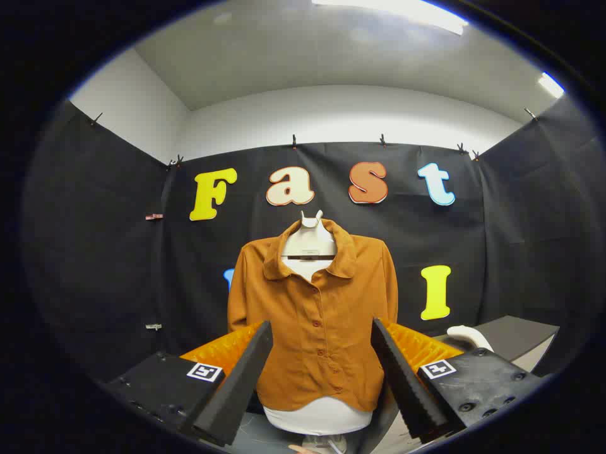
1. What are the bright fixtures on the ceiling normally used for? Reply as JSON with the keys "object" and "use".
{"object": "ceiling light", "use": "lighting up a room"}
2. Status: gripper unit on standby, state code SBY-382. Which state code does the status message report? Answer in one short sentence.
The reported state code is SBY-382.
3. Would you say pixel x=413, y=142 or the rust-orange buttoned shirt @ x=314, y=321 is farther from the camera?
Pixel x=413, y=142
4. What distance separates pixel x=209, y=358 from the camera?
8.3 centimetres
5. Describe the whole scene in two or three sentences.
An orange-brown collared shirt is displayed on a white hanging form in front of black fabric, with colourful letters fixed to the fabric. Two dark gripper fingers with orange parts and square black-and-white markers reach in from the bottom of the view. Above the fabric are a white wall and a ceiling with bright lights.
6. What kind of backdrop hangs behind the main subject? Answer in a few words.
A black fabric curtain
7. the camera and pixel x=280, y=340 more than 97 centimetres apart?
No
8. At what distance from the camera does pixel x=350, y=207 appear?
95.2 centimetres
